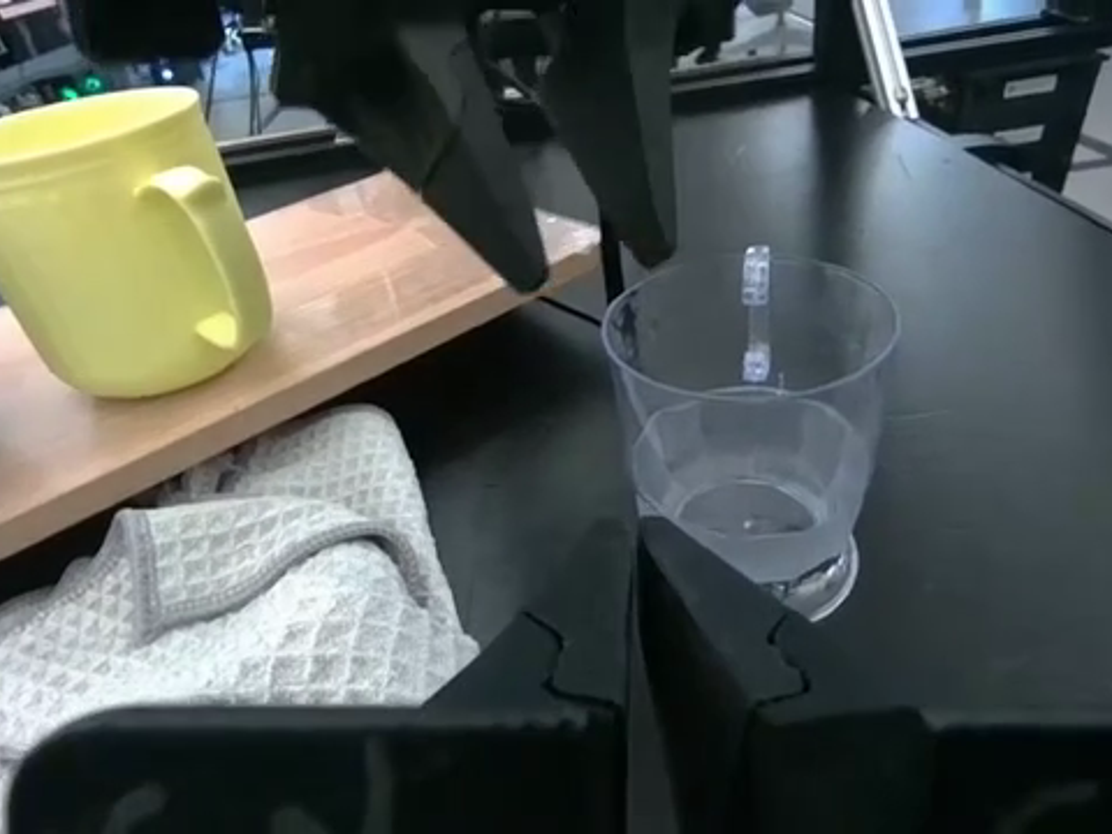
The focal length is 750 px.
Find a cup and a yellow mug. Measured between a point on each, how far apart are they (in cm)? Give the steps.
Cup: at (751, 337), depth ≈ 23.3 cm
Yellow mug: at (82, 188), depth ≈ 22.5 cm
Gap across the image ≈ 20.9 cm
Depth gap = 23.3 - 22.5 = 0.8 cm
Straight-line distance = √(gap across the image² + depth gap²) = √(20.9² + 0.8²) = 20.9 cm
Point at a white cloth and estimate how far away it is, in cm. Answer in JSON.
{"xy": [258, 594], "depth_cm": 21.9}
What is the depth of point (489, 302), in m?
0.323
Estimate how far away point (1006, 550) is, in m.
0.229
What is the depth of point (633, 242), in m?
0.189
